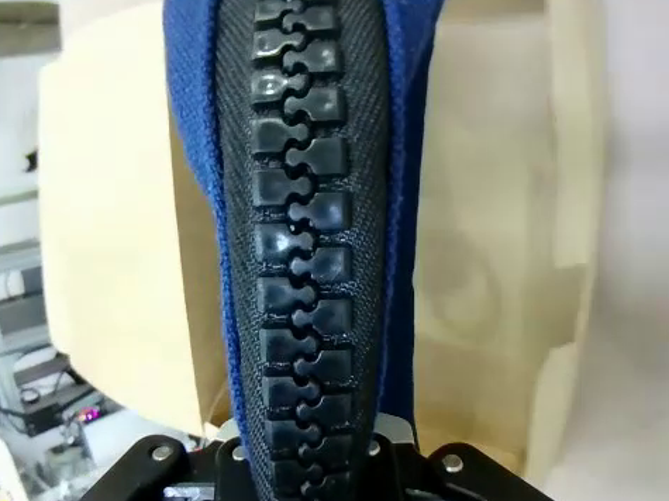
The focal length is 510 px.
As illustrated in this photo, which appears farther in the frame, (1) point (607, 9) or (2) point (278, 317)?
(1) point (607, 9)

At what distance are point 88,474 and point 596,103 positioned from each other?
6.551ft

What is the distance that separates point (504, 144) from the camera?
0.230m

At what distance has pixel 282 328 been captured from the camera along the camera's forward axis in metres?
0.073

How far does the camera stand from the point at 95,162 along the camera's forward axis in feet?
0.950

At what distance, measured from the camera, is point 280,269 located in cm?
7.1

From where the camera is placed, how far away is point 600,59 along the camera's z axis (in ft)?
0.633

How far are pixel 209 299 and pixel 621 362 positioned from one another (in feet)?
0.702

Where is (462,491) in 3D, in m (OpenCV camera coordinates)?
(0.026, 0.048, 0.094)

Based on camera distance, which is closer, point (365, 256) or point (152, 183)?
point (365, 256)

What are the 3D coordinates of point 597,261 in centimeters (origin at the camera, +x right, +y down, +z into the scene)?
(12.0, 0.4, 21.4)

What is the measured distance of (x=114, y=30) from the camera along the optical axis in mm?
249

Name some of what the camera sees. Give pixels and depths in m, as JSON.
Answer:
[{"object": "box", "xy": [507, 268], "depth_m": 0.241}, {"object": "pouch", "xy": [310, 196], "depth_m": 0.069}]

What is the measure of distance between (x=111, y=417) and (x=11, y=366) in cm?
44.8

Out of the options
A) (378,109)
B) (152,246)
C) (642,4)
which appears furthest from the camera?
(152,246)

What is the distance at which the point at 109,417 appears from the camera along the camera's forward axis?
1725mm

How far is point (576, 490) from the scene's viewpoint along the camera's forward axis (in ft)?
0.785

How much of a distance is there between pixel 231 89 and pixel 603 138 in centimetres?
19.0
